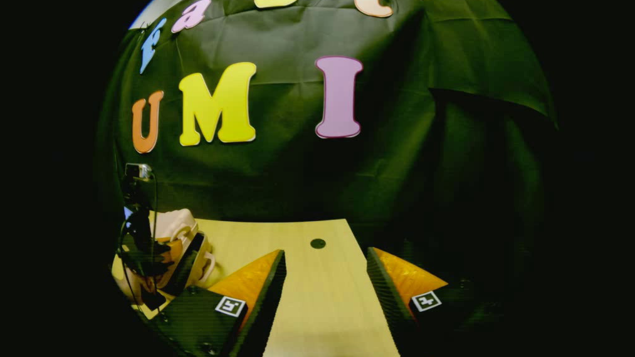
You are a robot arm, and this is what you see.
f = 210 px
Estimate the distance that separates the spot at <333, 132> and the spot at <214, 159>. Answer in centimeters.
47.2 cm
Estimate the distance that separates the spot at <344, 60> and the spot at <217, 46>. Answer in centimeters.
49.2 cm
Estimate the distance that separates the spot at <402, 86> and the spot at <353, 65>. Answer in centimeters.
25.1 cm
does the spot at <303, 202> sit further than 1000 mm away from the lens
no
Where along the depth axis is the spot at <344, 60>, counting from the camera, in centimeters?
62.1 cm
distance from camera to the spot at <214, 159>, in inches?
28.7 in
